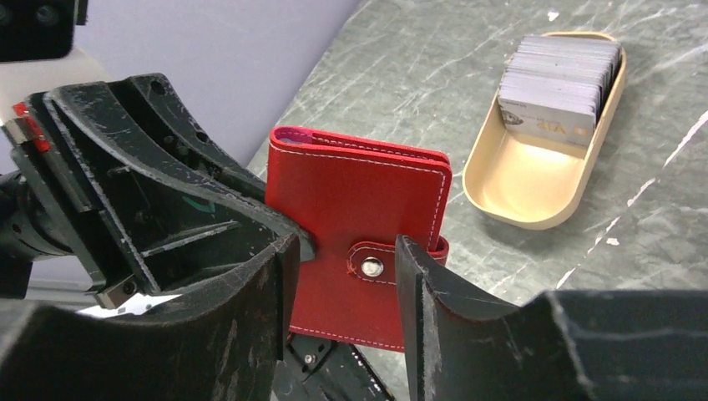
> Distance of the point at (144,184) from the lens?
I'd estimate 0.166 m.
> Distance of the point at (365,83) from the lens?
I'd estimate 0.547 m.
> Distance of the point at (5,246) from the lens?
I'd estimate 0.197 m.
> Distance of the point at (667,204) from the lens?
I'd estimate 0.297 m.
